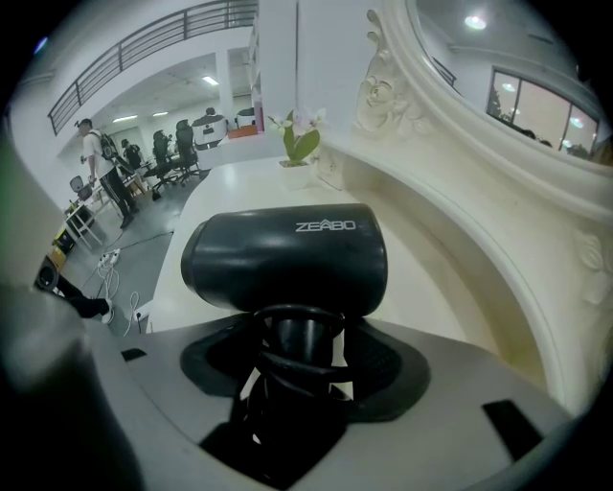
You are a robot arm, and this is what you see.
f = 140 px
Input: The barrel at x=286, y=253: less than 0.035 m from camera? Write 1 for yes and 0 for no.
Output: 0
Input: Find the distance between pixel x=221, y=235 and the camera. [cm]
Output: Roughly 8.6 cm from the viewpoint.
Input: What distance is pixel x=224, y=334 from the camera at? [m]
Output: Pixel x=224, y=334 sits about 0.065 m away.
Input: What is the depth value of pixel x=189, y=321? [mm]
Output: I'd say 126 mm.
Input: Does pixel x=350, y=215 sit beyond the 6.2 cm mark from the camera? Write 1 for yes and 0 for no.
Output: 1
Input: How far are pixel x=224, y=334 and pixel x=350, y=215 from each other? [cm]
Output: The distance is about 10.1 cm.
